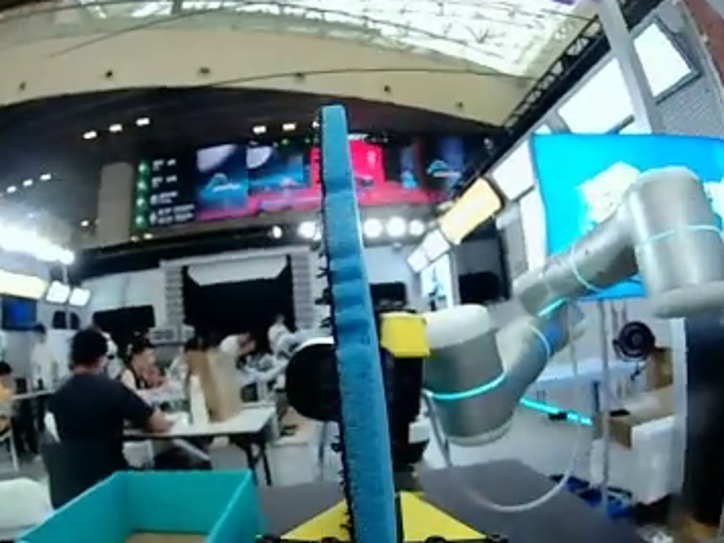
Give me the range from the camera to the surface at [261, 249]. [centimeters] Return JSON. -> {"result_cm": 653.3}
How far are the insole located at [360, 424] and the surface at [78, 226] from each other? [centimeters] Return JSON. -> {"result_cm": 779.6}
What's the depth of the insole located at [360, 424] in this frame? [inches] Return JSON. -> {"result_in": 2.8}
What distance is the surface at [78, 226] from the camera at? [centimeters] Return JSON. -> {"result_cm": 614.3}
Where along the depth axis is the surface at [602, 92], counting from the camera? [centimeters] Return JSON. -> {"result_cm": 319.8}
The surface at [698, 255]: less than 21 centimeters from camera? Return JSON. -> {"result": false}
